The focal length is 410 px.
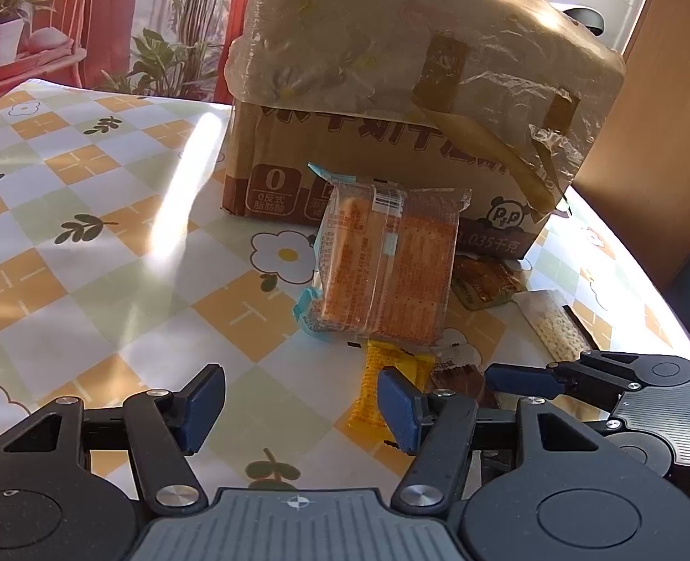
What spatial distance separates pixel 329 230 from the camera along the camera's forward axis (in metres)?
0.237

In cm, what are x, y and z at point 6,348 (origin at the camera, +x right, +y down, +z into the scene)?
(-18.6, 3.9, 17.1)

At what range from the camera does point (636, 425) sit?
15.0 centimetres

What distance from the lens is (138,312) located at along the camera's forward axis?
0.222 metres

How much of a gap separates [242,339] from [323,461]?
0.279 ft

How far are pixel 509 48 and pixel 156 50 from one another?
0.842 m

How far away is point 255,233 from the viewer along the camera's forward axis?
0.301 m

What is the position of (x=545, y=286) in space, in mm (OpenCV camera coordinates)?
(198, 6, 374)

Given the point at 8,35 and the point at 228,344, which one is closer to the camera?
the point at 228,344

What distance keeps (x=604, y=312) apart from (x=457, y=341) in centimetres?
22.0

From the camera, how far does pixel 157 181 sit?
31.3cm

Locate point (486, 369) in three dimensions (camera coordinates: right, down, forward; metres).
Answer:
(0.094, 0.058, 0.258)

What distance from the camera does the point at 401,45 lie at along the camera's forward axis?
22.4 cm

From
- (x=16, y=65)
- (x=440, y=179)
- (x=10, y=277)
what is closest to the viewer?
(x=10, y=277)

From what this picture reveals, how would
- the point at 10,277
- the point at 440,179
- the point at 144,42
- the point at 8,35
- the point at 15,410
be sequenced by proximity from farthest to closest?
the point at 144,42
the point at 8,35
the point at 440,179
the point at 10,277
the point at 15,410

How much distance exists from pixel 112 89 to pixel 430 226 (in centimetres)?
83.3

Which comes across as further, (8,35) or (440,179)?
(8,35)

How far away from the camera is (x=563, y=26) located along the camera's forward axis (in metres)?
0.216

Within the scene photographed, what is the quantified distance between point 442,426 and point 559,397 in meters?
0.238

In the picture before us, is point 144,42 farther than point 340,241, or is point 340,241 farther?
point 144,42

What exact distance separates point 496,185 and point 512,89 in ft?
0.273

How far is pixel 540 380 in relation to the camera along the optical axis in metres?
0.228

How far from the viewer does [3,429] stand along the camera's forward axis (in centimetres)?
14.3
